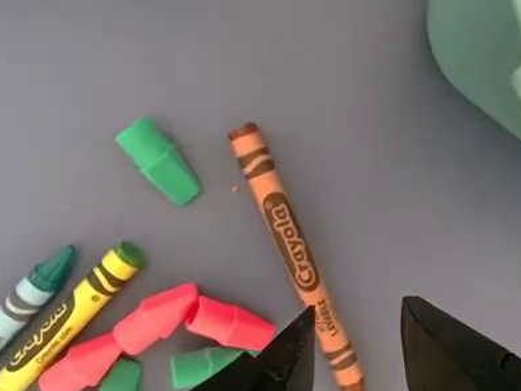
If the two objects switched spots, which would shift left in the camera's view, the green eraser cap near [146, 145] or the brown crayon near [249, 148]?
the brown crayon
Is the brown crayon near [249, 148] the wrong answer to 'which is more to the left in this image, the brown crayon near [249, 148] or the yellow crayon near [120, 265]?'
yes
